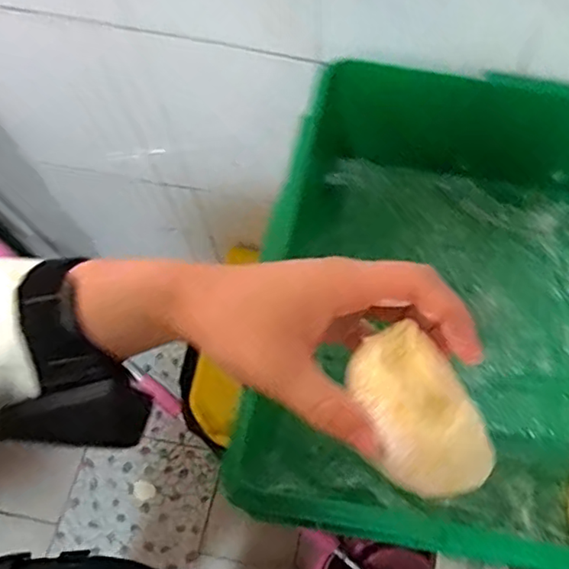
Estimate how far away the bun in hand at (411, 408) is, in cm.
24.9
